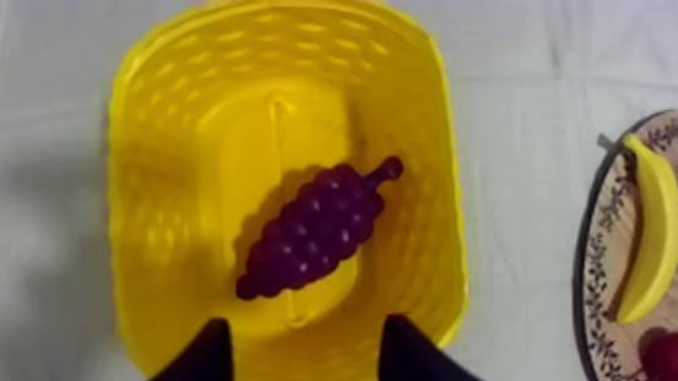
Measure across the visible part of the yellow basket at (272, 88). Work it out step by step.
Physical size ≈ 19.1 cm
Opposite edges: (111, 218), (459, 188)
Apparent size = √((459 − 111)² + (218 − 188)²) = 349 px
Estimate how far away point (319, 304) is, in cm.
35.7
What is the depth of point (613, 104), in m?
0.350
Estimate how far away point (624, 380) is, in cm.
33.4
